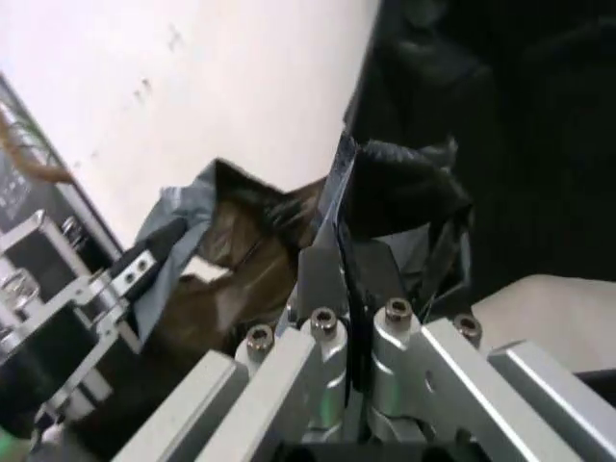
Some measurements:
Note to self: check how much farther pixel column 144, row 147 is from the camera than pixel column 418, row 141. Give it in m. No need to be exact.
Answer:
0.22 metres.
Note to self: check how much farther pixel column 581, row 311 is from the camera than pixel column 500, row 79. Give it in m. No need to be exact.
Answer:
0.10 metres.
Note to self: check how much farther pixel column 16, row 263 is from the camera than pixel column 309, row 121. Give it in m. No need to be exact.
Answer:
0.46 metres.
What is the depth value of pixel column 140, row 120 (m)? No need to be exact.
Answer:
0.58 metres.
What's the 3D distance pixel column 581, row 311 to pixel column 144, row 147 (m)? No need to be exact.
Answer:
0.75 metres.
